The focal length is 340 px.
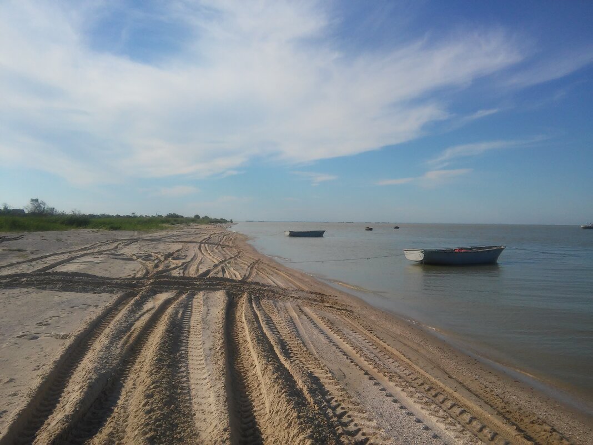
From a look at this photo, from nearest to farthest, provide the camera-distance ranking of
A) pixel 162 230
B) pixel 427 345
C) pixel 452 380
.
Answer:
pixel 452 380 → pixel 427 345 → pixel 162 230

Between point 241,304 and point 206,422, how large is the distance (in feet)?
18.0

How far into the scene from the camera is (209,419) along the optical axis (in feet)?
11.2

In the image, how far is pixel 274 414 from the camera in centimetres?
360

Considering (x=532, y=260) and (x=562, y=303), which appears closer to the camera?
(x=562, y=303)

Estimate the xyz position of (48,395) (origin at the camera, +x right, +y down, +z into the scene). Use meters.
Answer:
(-2.70, 1.89, 3.68)

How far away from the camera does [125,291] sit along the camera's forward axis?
894 cm

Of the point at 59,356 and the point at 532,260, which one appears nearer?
the point at 59,356

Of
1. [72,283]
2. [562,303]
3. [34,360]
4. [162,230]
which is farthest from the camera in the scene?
[162,230]

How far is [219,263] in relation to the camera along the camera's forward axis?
681 inches

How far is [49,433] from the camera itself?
3.05 meters

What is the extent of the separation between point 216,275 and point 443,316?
8.15 m

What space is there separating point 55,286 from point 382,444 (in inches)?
353

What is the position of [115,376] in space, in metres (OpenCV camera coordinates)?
(-2.25, 1.91, 4.18)

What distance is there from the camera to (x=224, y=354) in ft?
16.9

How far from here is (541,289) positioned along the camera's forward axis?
47.5 ft

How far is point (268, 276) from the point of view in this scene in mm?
14578

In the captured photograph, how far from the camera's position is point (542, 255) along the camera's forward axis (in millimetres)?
29781

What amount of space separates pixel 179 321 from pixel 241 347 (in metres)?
1.71

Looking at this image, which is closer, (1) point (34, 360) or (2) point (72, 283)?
(1) point (34, 360)

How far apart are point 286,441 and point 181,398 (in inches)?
53.5

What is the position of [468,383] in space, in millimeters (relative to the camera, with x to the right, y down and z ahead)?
(2762, 2571, 5402)

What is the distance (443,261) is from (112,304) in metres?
19.7
